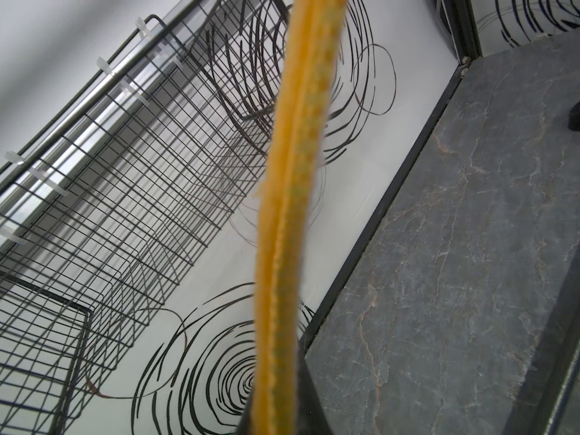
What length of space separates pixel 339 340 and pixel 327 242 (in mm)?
157

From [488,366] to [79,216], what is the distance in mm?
438

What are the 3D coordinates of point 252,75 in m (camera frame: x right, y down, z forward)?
(-0.054, -0.188, 0.344)

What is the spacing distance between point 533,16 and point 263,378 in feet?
2.364

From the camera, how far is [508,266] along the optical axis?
29.0cm

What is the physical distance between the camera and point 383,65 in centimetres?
48.3

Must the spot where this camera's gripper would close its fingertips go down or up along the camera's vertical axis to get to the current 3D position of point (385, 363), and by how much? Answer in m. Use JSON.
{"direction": "down", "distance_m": 0.123}

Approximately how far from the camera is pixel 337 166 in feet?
1.491

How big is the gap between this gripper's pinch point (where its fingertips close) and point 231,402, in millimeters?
389

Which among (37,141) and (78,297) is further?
(78,297)

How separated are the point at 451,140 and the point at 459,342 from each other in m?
0.318

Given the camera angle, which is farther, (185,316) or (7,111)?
(185,316)

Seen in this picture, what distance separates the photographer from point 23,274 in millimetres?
210

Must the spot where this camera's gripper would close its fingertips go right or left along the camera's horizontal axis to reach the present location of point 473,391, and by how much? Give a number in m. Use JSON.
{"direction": "right", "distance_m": 0.189}

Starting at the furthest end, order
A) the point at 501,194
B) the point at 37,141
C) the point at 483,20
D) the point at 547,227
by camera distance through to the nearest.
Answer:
the point at 483,20 > the point at 501,194 > the point at 547,227 > the point at 37,141

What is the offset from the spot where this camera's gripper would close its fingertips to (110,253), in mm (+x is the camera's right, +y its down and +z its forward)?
(-197, -14, 167)

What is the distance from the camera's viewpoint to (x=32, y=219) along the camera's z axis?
0.206m

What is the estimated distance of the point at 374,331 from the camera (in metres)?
0.345

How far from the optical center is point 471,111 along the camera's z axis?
0.448m

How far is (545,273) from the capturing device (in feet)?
0.877

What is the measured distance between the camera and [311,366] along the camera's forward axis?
1.233ft

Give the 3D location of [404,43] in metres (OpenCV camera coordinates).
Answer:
(0.227, -0.326, 0.500)

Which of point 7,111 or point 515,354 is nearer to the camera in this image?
point 7,111

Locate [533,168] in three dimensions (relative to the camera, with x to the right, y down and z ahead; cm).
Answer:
(31.9, -6.1, 33.2)

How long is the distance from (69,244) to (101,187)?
61 millimetres

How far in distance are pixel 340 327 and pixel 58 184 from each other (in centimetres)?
38.3

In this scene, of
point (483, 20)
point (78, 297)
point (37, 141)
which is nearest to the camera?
point (37, 141)
